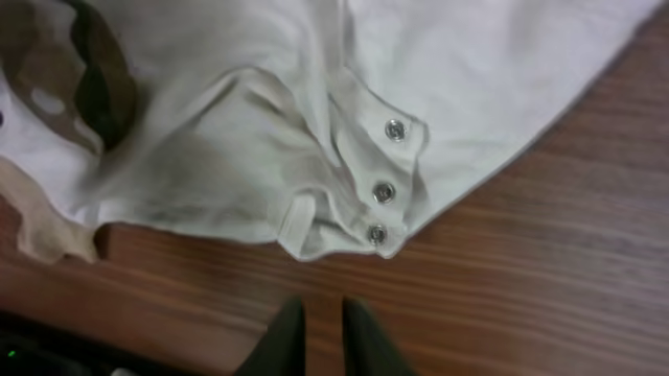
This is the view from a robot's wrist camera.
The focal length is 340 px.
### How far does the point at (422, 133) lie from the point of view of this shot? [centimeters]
14.7cm from the camera.

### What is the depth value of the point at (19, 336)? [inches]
I'd estimate 15.0in.

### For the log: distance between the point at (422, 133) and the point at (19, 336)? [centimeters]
It's about 49.5cm.

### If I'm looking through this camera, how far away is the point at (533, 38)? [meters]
0.123m.

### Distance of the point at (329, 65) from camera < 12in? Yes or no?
Yes

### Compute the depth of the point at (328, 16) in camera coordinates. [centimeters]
It's 14.0cm away.

